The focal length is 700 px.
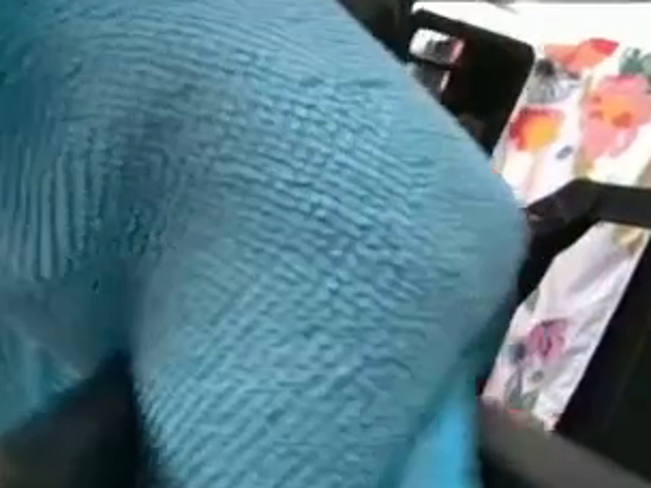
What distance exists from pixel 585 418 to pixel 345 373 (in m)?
2.202

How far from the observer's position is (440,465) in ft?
0.275

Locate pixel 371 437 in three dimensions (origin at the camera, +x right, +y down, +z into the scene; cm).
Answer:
(0.5, 2.4, 8.5)

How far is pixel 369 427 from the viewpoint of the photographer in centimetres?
8.6

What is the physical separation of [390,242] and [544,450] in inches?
1.17

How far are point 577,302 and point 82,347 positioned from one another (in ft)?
7.749

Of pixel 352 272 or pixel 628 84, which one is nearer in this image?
pixel 352 272

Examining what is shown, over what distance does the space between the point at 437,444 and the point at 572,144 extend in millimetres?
2535

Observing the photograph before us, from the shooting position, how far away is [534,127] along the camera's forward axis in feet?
8.739

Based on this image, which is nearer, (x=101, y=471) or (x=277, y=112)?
(x=101, y=471)

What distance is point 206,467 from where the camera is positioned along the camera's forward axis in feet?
0.279

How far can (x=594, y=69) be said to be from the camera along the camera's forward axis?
97.81 inches

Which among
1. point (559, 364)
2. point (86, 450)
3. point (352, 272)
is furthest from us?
point (559, 364)

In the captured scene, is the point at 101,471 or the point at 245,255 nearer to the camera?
the point at 101,471

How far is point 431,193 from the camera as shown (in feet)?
0.310

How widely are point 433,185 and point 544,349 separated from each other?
2.420m

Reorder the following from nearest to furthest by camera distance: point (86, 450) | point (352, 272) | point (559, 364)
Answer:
point (86, 450)
point (352, 272)
point (559, 364)

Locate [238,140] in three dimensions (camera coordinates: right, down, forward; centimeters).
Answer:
(-1.2, -1.4, 9.7)

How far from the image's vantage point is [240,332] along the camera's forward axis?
0.298 feet

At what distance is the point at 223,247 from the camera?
95 mm

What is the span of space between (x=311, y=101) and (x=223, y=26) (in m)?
0.019

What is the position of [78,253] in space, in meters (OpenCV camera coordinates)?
(-0.037, 0.001, 0.101)

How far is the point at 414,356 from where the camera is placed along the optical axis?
9.0 centimetres
